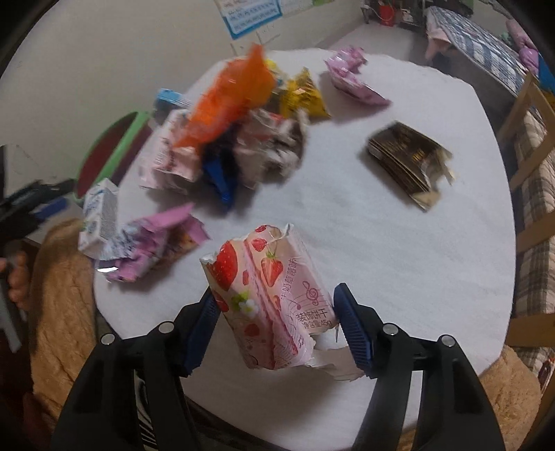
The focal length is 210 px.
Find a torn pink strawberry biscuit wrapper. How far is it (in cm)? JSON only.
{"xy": [270, 288], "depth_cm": 9.8}
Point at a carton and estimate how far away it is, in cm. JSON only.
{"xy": [98, 215], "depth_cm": 21.8}
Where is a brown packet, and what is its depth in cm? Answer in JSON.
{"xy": [405, 162], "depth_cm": 15.0}
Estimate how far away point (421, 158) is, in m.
0.148
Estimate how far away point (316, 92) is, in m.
0.196
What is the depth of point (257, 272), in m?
0.098
